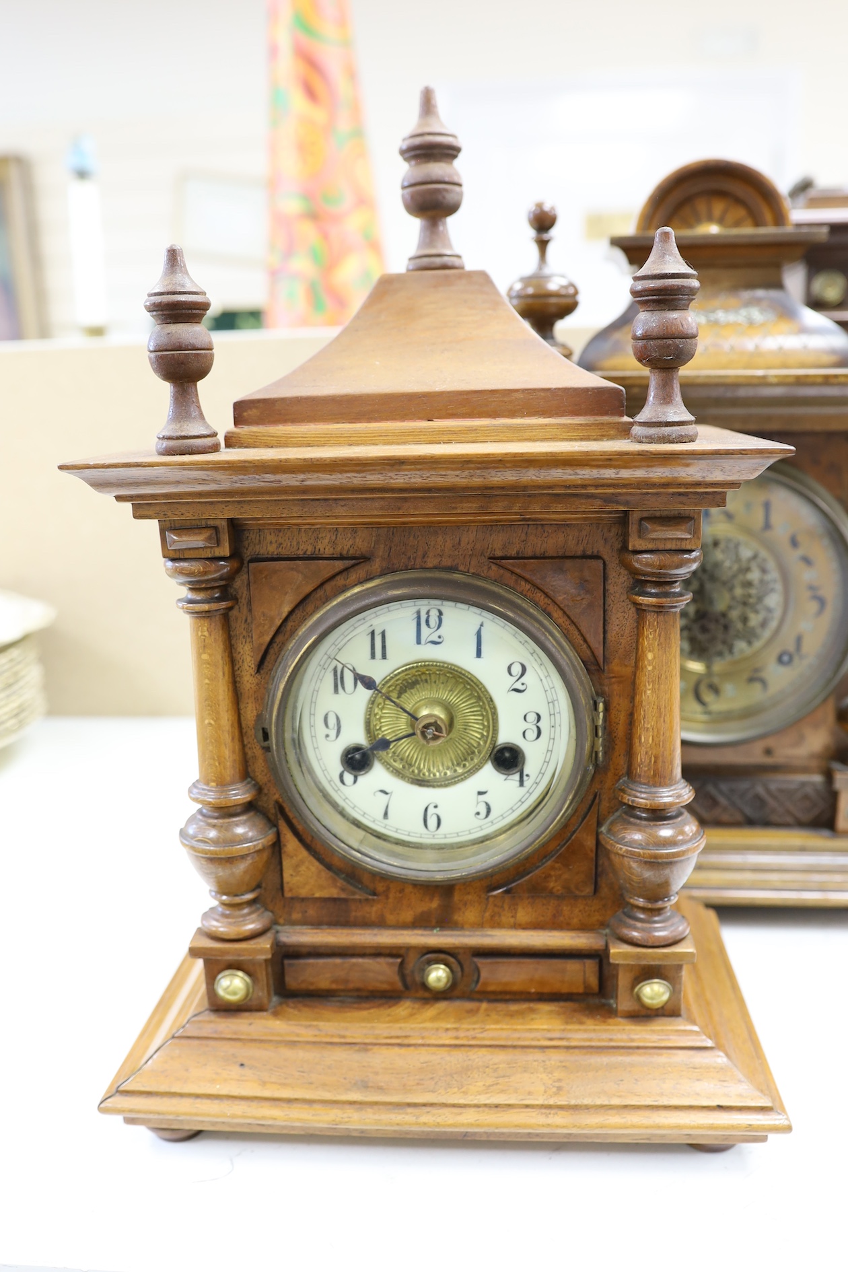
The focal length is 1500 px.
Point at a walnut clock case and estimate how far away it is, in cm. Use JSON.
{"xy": [440, 724], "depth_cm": 62.3}
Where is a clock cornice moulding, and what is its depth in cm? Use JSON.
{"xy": [439, 472], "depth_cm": 57.5}
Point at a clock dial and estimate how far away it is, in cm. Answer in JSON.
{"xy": [431, 727], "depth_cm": 62.4}
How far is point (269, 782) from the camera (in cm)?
64.1
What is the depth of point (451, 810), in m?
0.635
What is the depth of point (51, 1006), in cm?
70.8
